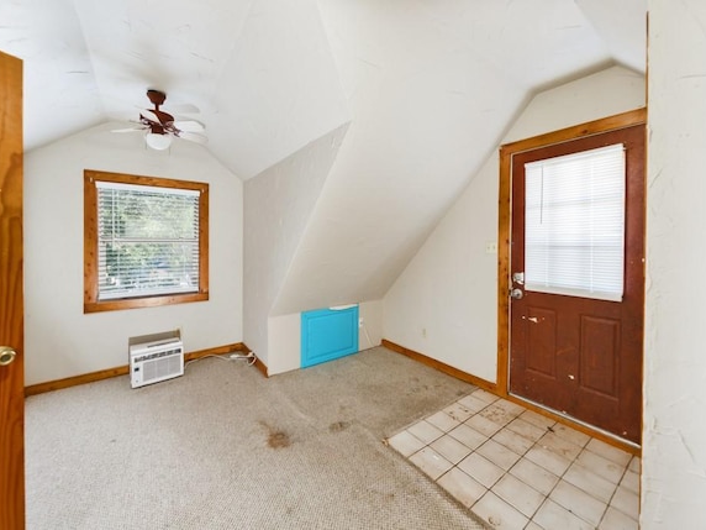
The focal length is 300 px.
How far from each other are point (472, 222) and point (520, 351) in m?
1.19

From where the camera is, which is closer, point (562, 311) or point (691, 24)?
point (691, 24)

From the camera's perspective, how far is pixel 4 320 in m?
1.01

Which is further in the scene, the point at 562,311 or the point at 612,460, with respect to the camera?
the point at 562,311

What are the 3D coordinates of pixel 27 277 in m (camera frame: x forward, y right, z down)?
(2.61, -2.79, 0.10)

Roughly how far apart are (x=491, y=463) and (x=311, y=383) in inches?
64.9

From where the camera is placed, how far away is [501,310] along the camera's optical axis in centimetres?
258

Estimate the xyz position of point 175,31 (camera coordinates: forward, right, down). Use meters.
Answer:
(1.71, -1.00, -1.32)

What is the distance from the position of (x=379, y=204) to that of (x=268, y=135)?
3.53 ft

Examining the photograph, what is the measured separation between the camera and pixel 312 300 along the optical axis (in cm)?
318

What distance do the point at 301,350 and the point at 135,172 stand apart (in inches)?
98.1

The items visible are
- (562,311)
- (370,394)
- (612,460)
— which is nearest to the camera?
(612,460)

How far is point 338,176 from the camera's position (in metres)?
2.08

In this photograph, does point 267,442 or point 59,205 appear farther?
point 59,205

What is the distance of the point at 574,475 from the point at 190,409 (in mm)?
2719

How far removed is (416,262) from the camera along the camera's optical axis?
3453 mm

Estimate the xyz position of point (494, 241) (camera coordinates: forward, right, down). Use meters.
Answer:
(2.63, 1.25, -0.21)

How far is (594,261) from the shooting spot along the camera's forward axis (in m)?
2.07

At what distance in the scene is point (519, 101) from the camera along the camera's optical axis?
7.59 ft

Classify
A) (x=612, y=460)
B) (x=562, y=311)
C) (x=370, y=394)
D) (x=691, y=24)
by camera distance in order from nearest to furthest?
(x=691, y=24) < (x=612, y=460) < (x=562, y=311) < (x=370, y=394)

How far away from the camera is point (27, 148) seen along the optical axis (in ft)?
8.30

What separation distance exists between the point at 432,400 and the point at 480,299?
1003 millimetres

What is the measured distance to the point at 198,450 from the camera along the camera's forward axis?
1.98m
